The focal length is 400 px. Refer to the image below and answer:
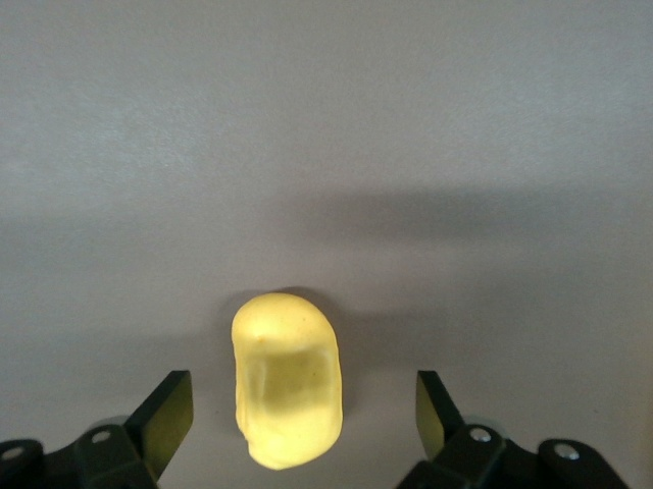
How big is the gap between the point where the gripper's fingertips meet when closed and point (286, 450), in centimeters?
4.4

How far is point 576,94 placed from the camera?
215mm

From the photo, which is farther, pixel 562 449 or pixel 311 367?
pixel 311 367

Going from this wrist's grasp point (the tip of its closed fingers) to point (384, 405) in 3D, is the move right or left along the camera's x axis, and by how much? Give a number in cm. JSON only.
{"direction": "right", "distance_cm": 4.4}

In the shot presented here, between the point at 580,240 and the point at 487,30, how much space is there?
0.427 ft

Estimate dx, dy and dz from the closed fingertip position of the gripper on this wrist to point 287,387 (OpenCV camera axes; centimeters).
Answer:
(-1.0, 0.4, 2.4)

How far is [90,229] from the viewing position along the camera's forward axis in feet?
0.703

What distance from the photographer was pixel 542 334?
23.9 cm

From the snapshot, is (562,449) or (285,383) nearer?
(562,449)

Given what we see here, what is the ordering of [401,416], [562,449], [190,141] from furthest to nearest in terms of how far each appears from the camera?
[401,416], [190,141], [562,449]

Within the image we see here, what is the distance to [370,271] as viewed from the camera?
0.744ft

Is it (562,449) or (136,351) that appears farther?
(136,351)

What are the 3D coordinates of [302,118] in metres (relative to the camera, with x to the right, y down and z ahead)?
(-0.014, -0.069, 0.210)

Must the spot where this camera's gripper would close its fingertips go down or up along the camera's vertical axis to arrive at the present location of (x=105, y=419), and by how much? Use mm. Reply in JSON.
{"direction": "down", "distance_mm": 38}

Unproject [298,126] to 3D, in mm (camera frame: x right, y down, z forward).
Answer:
(-17, -65, 211)

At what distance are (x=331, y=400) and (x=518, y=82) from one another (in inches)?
7.70

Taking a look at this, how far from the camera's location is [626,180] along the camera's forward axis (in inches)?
8.87

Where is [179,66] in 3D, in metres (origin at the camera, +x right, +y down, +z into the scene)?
(-0.078, -0.094, 0.202)

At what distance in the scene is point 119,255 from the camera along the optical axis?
8.57 inches

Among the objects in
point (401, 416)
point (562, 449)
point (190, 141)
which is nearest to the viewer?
point (562, 449)

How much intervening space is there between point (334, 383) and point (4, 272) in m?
0.190

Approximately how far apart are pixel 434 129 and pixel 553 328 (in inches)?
5.52

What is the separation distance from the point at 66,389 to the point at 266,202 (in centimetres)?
16.2

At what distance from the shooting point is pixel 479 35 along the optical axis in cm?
20.7

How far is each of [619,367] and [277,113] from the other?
25.8cm

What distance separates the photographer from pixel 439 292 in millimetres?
231

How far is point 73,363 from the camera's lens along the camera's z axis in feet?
0.744
